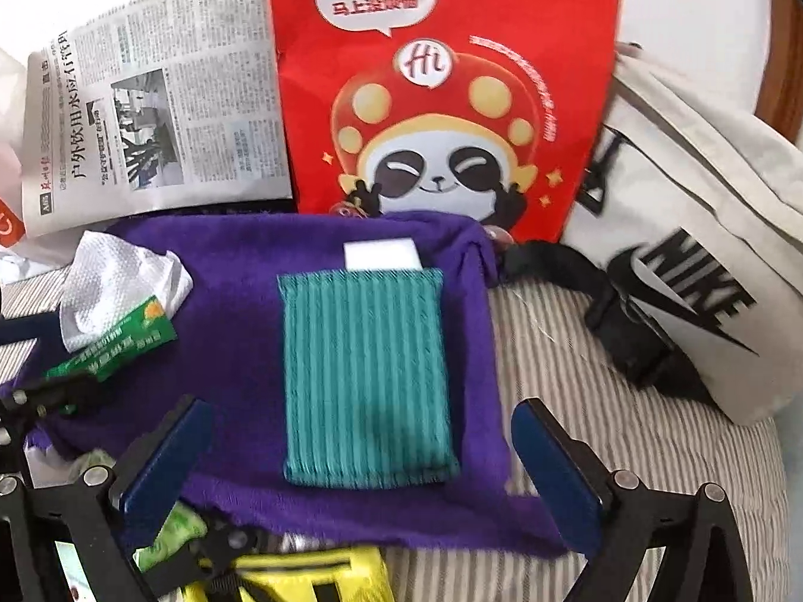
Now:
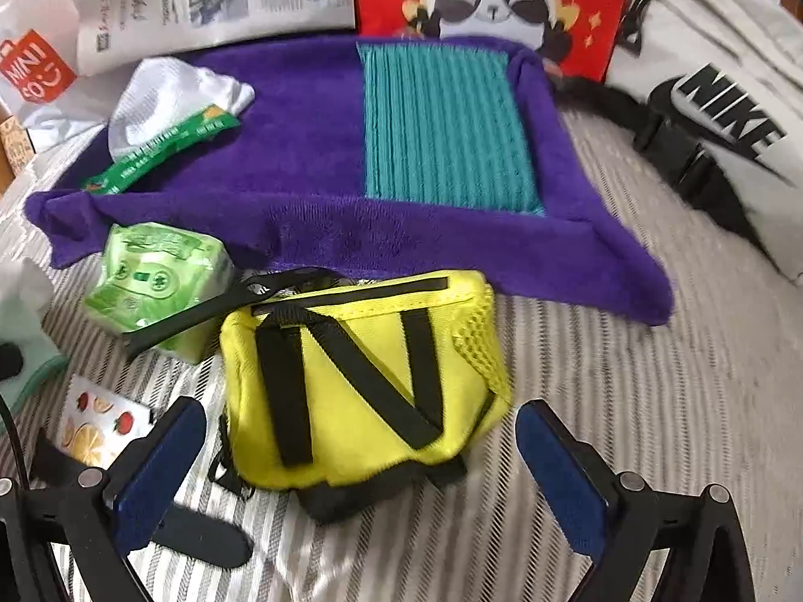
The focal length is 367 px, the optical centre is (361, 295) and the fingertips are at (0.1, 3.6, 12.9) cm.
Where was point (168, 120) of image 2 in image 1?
[113, 310]
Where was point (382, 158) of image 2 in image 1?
[301, 426]
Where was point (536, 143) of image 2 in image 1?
[463, 373]
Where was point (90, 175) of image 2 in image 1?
[48, 367]
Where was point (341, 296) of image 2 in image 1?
[267, 567]
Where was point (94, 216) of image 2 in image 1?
[54, 437]
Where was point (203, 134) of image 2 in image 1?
[143, 349]
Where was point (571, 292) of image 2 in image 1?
[471, 546]
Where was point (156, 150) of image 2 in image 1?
[103, 357]
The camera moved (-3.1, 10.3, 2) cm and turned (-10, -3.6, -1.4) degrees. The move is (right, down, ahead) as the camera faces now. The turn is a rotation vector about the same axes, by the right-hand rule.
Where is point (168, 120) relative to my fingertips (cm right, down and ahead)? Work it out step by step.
Match in image 1: (113, 310)
Lens distortion: too large to triangulate
Depth ≈ 23.4 cm
Right of the camera ≈ -15.1 cm
Down from the camera ≈ -13.7 cm
From the fingertips = (right, down, depth) - fingertips = (-15.1, -13.7, 23.4) - (0.1, 3.6, 12.9) = (-15.2, -17.3, 10.5) cm
Is that point where the fingertips would close? no
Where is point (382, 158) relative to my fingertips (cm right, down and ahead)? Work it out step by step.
Match in image 1: (301, 426)
Lens distortion: too large to triangulate
Depth ≈ 17.1 cm
Right of the camera ≈ 1.0 cm
Down from the camera ≈ -6.7 cm
From the fingertips = (right, down, depth) - fingertips = (1.0, -6.7, 17.1) - (0.1, 3.6, 12.9) = (0.9, -10.3, 4.2) cm
Is that point where the fingertips would close? no
